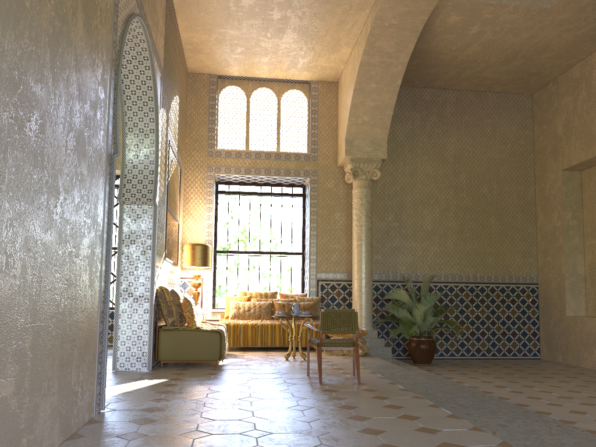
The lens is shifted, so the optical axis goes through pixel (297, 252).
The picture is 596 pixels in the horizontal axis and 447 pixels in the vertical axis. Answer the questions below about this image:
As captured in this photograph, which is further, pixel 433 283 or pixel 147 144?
pixel 433 283

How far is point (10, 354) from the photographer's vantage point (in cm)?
362

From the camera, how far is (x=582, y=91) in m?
14.1

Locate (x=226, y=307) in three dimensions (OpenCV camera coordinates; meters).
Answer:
(-1.97, 1.52, 14.27)

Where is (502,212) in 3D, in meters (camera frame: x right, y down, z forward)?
(6.33, -1.24, 15.98)

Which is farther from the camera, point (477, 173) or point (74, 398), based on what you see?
point (477, 173)

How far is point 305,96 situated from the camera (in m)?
15.9

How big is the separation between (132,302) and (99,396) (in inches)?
147

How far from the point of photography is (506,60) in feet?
46.5

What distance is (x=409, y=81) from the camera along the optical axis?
15650 millimetres

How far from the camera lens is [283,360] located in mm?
11441

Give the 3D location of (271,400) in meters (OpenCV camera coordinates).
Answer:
(-0.36, 1.99, 6.93)

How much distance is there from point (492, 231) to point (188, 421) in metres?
12.8

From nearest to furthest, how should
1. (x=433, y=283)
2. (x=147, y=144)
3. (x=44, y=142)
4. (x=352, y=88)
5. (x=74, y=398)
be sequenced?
(x=44, y=142), (x=74, y=398), (x=147, y=144), (x=352, y=88), (x=433, y=283)

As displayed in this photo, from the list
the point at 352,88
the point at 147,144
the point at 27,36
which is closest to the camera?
the point at 27,36

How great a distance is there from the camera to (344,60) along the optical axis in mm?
14324

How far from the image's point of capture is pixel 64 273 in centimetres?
472

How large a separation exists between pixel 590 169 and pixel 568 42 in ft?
11.8

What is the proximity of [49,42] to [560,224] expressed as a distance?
14395 millimetres

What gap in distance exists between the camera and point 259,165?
599 inches

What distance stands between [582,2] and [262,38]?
24.3ft

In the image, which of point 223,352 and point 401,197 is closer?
point 223,352

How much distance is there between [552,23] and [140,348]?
11.8 metres
